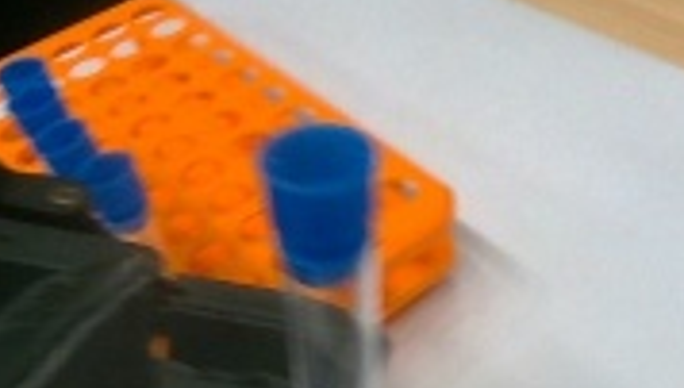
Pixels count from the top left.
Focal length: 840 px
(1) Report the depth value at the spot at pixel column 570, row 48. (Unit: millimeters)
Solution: 443
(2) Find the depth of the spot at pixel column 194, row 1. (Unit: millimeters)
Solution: 549
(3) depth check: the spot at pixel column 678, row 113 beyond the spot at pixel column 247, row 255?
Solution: Yes.
